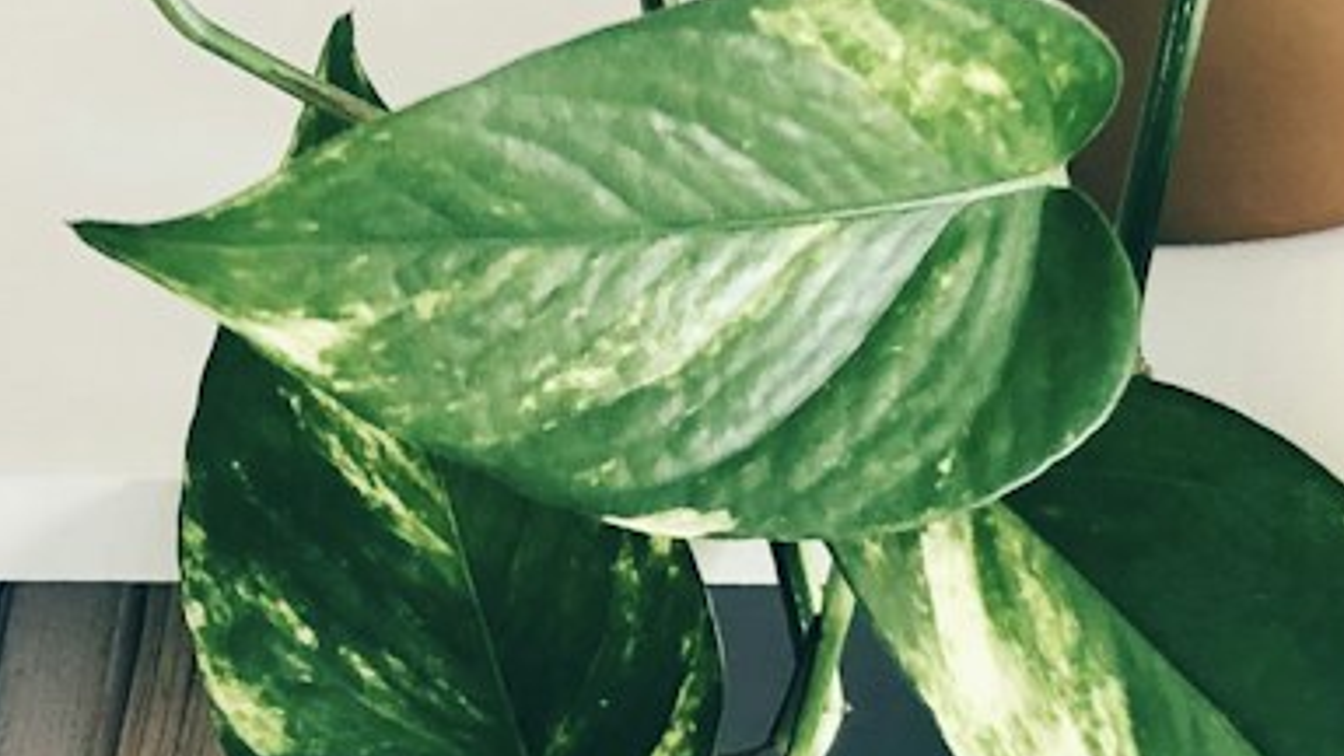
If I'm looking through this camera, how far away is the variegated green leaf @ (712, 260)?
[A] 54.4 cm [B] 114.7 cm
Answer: [A]
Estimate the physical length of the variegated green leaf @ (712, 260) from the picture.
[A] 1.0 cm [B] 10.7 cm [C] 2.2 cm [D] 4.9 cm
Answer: [B]
